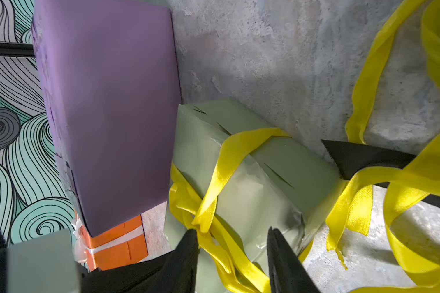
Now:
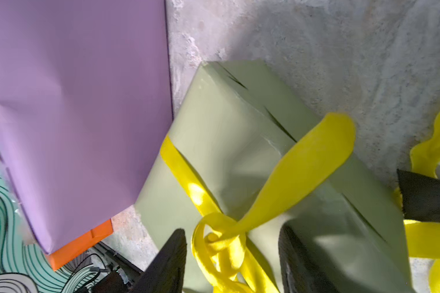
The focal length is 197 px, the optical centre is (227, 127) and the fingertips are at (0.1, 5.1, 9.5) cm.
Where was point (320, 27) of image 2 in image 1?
[271, 48]
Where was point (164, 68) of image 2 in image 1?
[177, 97]
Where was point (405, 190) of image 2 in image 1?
[336, 156]
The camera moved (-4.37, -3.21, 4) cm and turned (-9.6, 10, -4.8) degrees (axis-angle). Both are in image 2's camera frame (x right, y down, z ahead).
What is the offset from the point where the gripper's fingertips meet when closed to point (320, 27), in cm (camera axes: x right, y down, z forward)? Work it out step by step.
Match in image 1: (271, 48)
Lens distortion: small
Corrected for the turn = (271, 48) rotated by (9.6, -10, 4.8) degrees = (246, 12)
Disparity in x = 246 − 320 = -74 px
Pixels from centre = 246 − 227 = 19 px
Depth = (focal length × move right − pixels from centre × move ahead) ÷ disparity = (197 × (-4.37) − 19 × 4) ÷ (-74) = (-860.89 − 76) ÷ (-74) = -936.89 ÷ (-74) = 12.7 cm
Right of the camera ≈ 6.0 cm
Down from the camera ≈ -6.0 cm
Offset = (right, down, depth) − fingertips = (6.0, -6.0, 12.7) − (0.1, 5.1, 9.5) = (5.9, -11.1, 3.2) cm
Between the fingers? no
